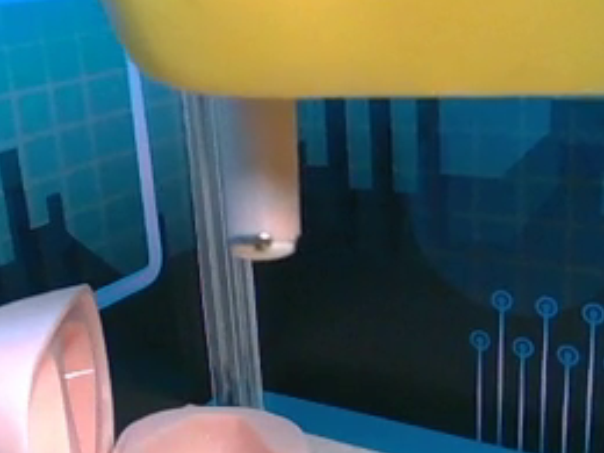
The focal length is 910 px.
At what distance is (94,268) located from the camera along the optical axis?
76.3 cm

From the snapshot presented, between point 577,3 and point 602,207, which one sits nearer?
point 577,3

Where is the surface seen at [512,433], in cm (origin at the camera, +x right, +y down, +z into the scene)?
(17.9, 17.9, 79.3)

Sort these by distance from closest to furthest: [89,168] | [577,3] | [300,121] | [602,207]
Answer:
1. [577,3]
2. [602,207]
3. [89,168]
4. [300,121]

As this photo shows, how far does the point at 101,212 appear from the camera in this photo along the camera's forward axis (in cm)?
76.4

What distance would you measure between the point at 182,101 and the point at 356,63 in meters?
0.79

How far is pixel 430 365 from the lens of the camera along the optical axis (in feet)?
2.69

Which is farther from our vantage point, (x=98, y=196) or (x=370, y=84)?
(x=98, y=196)

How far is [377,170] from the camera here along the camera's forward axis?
79.2 cm

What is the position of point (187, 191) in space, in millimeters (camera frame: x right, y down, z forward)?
(-110, -33, 856)

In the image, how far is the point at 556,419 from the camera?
768 mm

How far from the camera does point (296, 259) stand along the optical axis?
864 millimetres

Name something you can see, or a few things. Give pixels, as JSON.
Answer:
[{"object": "smooth earbud", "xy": [261, 184]}]

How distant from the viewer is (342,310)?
2.801 feet

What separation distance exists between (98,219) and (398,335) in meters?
0.29

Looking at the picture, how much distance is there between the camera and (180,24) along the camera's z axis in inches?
2.38

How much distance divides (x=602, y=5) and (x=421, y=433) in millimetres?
808

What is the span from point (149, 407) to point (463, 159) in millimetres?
365
